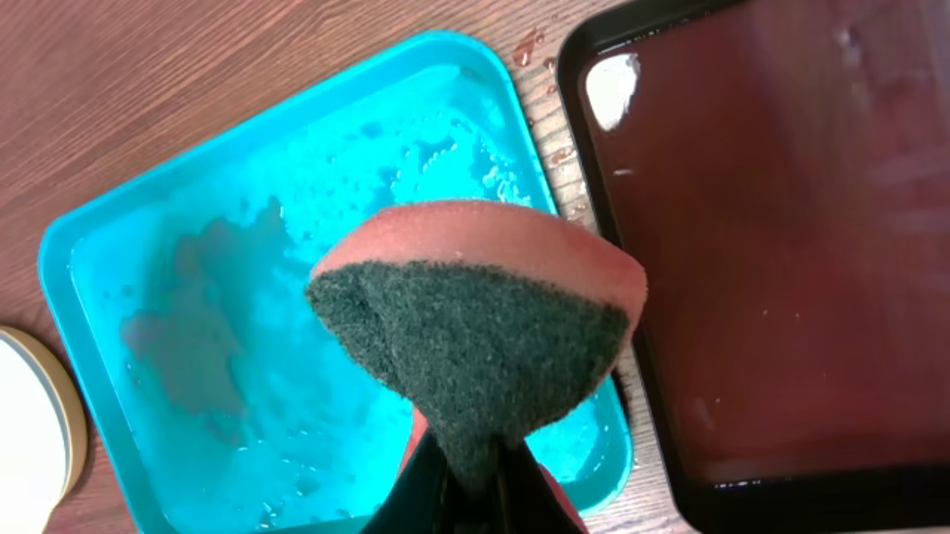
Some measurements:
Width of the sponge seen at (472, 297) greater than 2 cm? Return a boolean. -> true
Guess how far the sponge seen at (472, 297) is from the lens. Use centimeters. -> 7.1 cm
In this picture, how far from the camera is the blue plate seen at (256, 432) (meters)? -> 0.368 m
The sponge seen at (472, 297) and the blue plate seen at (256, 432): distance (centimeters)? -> 36.2 cm
